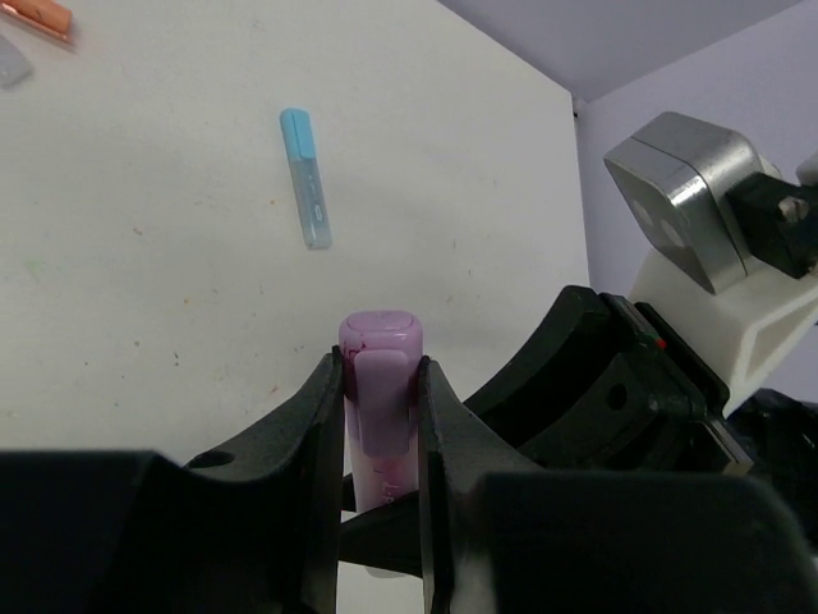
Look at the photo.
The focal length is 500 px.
Taking error as where the robot ended minus where it should be, in image x increasing rightward: if it should be at the orange pen at column 58, row 24 but ended at the light blue pen at column 297, row 128, is the error positive or negative? Positive.
Which vertical edge of the frame is the closest one to the orange pen at column 58, row 24, left or right? Left.
